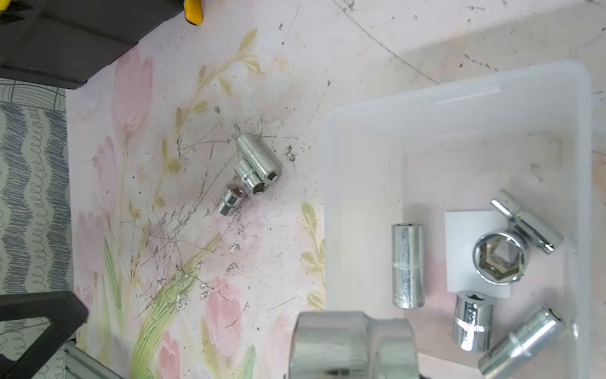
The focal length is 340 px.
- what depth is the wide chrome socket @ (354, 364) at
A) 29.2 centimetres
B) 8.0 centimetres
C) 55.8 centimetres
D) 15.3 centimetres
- B
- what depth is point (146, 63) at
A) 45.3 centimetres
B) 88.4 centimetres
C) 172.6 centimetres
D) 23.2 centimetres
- A
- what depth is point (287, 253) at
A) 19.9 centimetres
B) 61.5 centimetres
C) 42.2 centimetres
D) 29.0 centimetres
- D
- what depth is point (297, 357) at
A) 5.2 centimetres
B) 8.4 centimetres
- B
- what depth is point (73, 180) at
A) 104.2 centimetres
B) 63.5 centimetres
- B
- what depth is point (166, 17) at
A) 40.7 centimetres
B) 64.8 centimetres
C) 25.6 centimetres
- A
